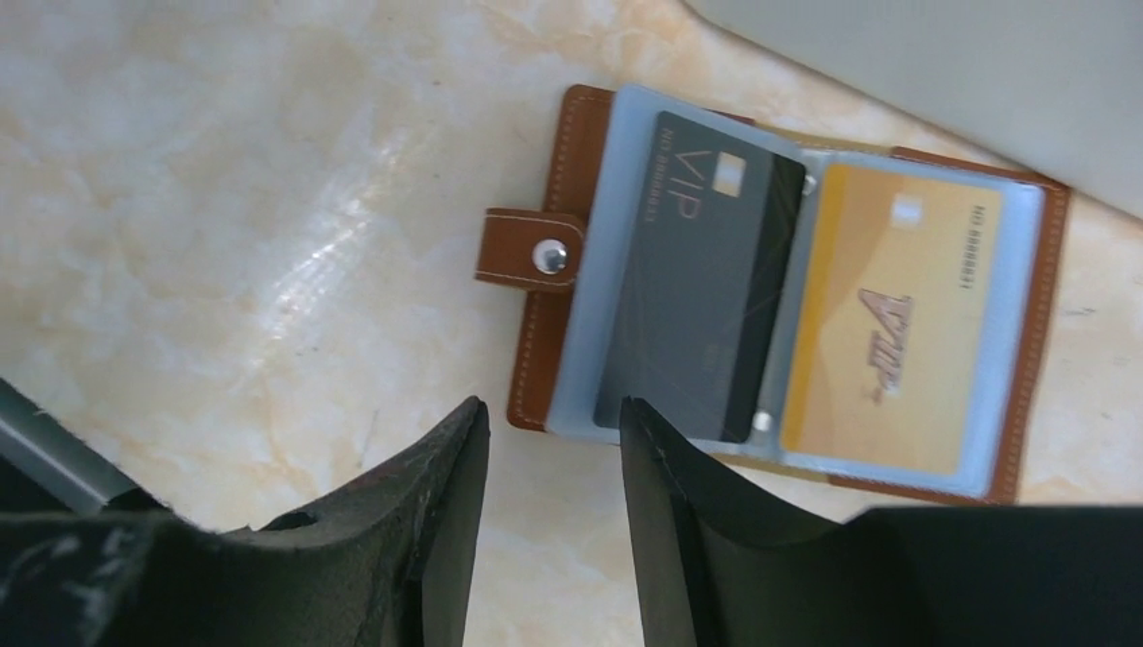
From end to end, how long is the yellow credit card at (887,344)?
About 8.4 cm.
The yellow credit card at (887,344) less wide than 9 cm? Write 1 for yes and 0 for no.
1
camera to the dark card at (720,201) distance pls
About 16.3 cm.
